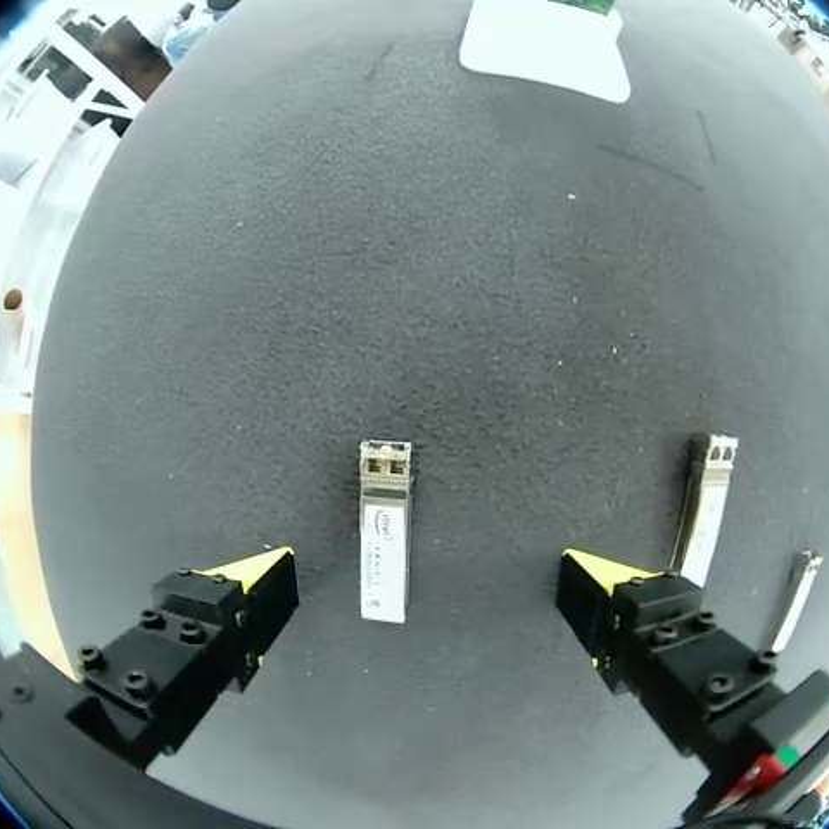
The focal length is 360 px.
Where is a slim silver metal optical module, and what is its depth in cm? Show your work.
Position in the image: (384, 458)
Edge pixels: (361, 531), (408, 531)
Size in pixels = 408 − 361 = 47 px
Physical size ≈ 1.4 cm
Distance from the camera = focal length × physical size / size in pixels = 360 × 1.4 / 47 = 10.7 cm
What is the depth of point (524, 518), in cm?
10.6
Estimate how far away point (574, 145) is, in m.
0.103
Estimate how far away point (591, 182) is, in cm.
10.3
